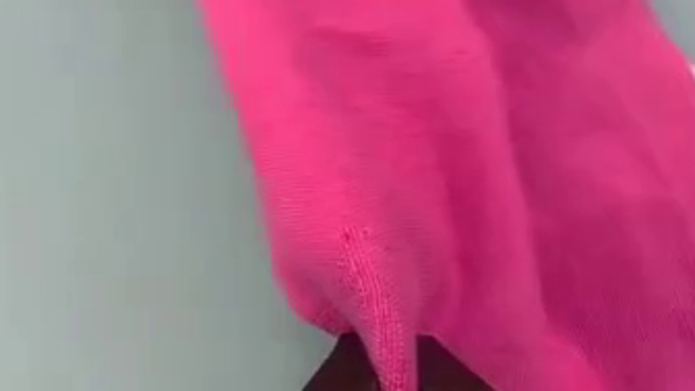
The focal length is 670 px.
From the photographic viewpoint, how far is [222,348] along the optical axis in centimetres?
19.0

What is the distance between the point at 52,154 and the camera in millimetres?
234

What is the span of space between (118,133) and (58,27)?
0.190 ft

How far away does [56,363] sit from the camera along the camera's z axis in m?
0.201

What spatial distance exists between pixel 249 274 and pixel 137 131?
0.232 ft

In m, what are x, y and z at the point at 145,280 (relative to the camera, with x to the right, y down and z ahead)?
(-0.064, 0.027, 0.207)

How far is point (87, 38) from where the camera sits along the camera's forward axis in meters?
0.250

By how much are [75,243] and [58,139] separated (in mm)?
41

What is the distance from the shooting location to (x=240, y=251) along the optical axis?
200 mm

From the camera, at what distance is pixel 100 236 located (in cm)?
21.7

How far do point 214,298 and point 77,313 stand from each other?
0.157 feet

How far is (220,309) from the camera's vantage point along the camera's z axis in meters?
0.195

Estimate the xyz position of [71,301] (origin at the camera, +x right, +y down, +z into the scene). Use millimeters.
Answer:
(-90, 34, 210)

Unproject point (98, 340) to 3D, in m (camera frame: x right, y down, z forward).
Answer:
(-0.078, 0.045, 0.201)

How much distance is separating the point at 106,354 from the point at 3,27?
0.145m

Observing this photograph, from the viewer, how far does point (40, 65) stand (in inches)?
9.86

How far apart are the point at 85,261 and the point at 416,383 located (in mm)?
161

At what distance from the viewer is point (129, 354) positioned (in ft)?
0.644
